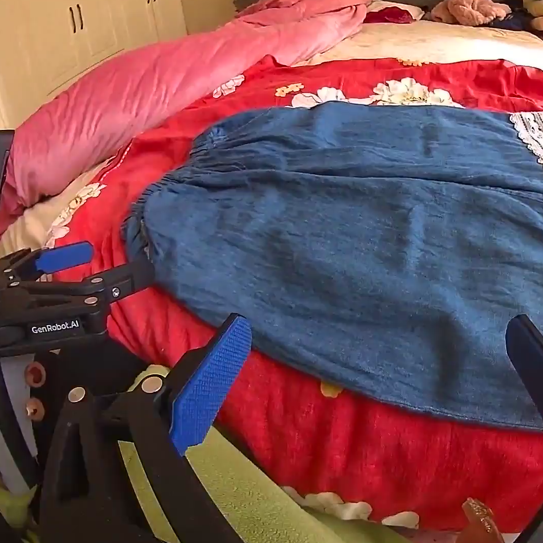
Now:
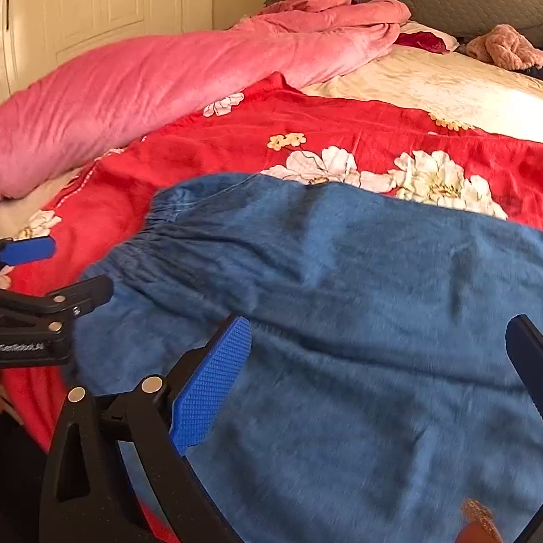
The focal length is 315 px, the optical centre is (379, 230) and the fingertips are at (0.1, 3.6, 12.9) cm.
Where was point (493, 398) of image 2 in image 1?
[461, 186]
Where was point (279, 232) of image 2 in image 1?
[296, 129]
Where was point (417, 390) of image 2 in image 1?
[403, 182]
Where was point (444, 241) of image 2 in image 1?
[414, 121]
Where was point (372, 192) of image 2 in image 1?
[359, 104]
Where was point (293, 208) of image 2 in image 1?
[303, 119]
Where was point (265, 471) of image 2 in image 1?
[301, 247]
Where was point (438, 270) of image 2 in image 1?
[412, 136]
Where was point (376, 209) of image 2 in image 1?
[362, 112]
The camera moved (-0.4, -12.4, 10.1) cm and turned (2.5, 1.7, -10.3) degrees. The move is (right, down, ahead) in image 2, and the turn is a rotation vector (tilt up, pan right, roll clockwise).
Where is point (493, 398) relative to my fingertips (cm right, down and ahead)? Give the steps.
Match in image 1: (461, 186)
Lens distortion: too large to triangulate
Depth ~ 17.6 cm
Right of the camera ~ 7.6 cm
Down from the camera ~ 11.1 cm
Offset = (right, down, depth) - fingertips = (7.6, 11.1, 17.6) - (0.1, 3.6, 12.9) = (7.5, 7.5, 4.7) cm
Would the fingertips close on that exact spot? no
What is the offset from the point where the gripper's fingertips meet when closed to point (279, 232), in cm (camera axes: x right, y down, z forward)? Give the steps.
Match in image 1: (296, 129)
Lens distortion: too large to triangulate
Depth ~ 25.7 cm
Right of the camera ~ -8.4 cm
Down from the camera ~ 0.2 cm
Offset = (right, down, depth) - fingertips = (-8.4, 0.2, 25.7) - (0.1, 3.6, 12.9) = (-8.5, -3.4, 12.8) cm
Would the fingertips close on that exact spot? no
